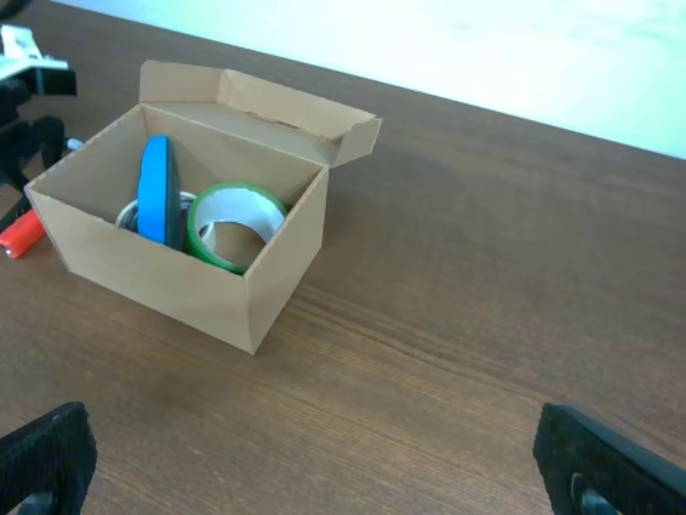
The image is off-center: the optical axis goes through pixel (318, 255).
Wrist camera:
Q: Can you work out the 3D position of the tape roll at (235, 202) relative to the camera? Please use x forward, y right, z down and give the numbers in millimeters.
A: (412, -74, -47)
